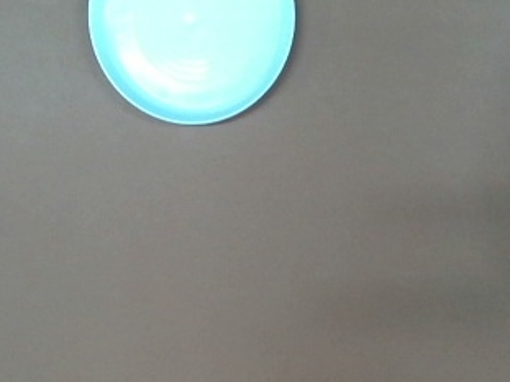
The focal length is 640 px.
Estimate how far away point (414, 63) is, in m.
0.583
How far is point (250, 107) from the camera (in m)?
0.596
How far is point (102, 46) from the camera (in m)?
0.574
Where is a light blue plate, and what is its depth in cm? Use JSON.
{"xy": [194, 17], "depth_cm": 57.5}
